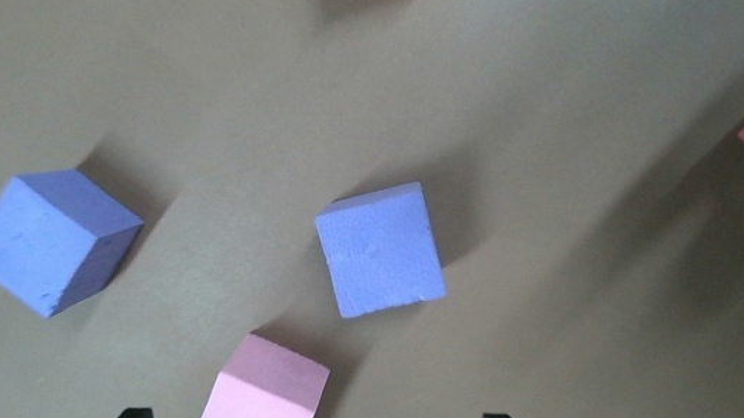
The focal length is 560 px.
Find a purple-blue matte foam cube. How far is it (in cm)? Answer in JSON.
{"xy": [55, 239], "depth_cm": 31.3}
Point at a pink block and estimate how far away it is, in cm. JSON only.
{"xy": [265, 398], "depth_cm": 31.7}
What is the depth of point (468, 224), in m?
0.347
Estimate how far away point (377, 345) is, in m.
0.367
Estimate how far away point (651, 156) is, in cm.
32.8
